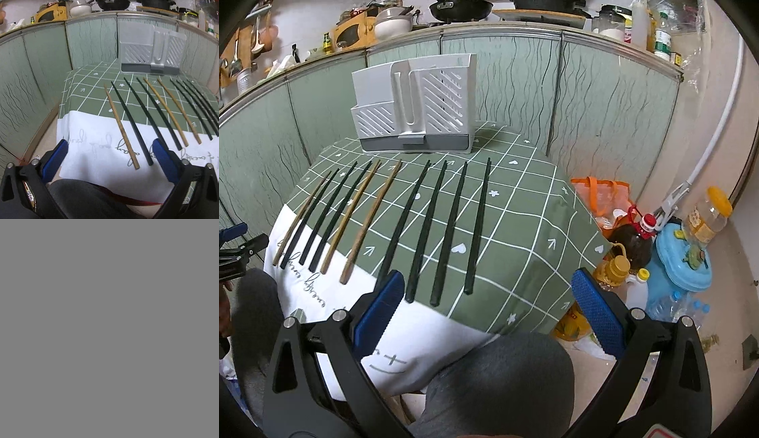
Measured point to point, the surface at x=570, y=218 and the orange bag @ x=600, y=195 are 17.7 inches apart.
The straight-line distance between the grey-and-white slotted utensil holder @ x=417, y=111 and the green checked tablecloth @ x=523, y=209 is 9.7 inches.
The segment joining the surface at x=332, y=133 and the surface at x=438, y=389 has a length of 40.7 inches.
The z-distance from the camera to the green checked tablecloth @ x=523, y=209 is 10.3 inches.
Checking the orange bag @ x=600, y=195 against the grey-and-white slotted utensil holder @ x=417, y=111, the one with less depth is the grey-and-white slotted utensil holder.
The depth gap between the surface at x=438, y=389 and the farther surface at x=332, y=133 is 22.2 inches.
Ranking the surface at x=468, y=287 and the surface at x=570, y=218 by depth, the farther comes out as the surface at x=570, y=218.
